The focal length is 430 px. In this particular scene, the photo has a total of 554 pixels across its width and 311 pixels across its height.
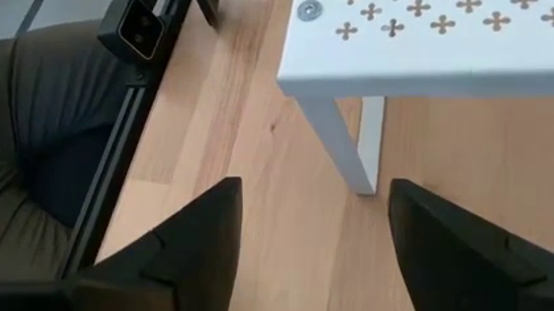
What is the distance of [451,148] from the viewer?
273 millimetres

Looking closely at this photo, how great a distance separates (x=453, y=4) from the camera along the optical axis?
5.38 inches

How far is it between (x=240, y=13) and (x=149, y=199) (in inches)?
7.19

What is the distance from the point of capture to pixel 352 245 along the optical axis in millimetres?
272

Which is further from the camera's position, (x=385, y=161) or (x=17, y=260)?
(x=17, y=260)

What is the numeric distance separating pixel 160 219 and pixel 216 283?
261mm

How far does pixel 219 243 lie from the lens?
0.08 m

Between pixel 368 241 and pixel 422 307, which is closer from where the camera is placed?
pixel 422 307

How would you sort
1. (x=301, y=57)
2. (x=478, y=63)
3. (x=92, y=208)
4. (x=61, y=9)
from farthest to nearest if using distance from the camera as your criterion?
(x=61, y=9)
(x=92, y=208)
(x=301, y=57)
(x=478, y=63)

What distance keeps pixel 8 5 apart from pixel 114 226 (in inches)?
91.41

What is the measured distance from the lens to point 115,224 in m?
0.34

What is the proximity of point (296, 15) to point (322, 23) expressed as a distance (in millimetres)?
12

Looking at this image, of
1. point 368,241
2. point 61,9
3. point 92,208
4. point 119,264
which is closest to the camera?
point 119,264

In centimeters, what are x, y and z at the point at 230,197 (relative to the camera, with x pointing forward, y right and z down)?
(9.2, -1.0, 0.9)

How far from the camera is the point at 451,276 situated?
7.8 cm

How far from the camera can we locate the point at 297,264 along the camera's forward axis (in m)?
0.28

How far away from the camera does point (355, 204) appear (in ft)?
0.92

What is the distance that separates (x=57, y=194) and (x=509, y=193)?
15.76 inches

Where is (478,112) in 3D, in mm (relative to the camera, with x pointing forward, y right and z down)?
(275, 131, -28)

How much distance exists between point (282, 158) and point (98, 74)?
0.819 ft

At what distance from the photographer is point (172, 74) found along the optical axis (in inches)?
15.17

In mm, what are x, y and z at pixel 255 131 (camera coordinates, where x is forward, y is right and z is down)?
(330, -17, -19)

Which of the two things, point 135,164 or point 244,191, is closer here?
point 244,191
